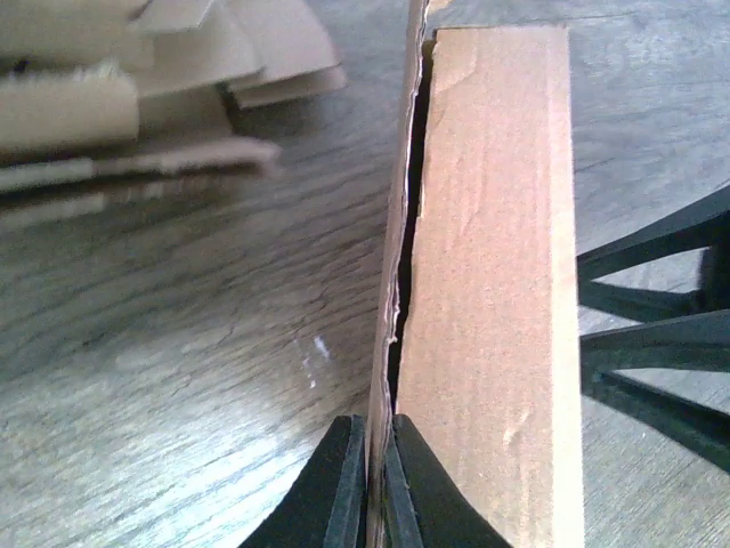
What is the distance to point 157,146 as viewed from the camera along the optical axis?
18.8 centimetres

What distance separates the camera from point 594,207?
0.309 meters

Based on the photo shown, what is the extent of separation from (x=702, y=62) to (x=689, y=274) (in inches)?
8.17

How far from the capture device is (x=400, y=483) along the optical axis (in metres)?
0.063

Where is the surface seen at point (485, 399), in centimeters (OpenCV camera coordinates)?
(3.0, 3.1, 11.5)

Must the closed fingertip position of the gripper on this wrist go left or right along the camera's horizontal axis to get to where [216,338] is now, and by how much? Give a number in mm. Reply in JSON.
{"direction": "left", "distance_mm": 67}

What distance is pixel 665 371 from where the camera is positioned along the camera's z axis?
0.311 m

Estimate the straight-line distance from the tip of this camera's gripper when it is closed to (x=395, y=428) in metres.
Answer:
0.015

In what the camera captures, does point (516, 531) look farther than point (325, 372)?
No

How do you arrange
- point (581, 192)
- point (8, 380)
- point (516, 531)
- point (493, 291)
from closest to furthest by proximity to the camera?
point (516, 531), point (493, 291), point (8, 380), point (581, 192)

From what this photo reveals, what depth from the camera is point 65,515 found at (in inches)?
6.40

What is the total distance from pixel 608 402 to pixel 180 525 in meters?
0.168

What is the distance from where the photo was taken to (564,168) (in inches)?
5.52

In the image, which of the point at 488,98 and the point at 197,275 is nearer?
the point at 488,98

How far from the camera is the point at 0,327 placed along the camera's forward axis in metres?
0.164

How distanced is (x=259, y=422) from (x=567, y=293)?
0.139 meters

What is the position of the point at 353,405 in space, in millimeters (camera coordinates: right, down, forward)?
(-8, 61, 214)

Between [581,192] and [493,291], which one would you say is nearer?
[493,291]

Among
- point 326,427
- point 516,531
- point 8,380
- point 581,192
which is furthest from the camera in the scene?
point 581,192

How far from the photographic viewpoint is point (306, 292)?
0.703 ft

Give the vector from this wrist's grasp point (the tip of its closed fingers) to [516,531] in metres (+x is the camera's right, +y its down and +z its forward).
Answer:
(0.033, 0.024, 0.007)

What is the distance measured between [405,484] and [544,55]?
0.147 metres

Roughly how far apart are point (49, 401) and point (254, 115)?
15.1 cm

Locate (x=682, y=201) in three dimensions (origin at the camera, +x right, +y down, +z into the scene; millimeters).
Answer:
(250, -61, 353)

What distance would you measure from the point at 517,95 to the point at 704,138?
1.117 feet

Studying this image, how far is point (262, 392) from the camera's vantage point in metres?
0.198

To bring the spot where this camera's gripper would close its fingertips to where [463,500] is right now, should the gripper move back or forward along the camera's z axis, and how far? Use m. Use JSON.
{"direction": "back", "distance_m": 0.037}
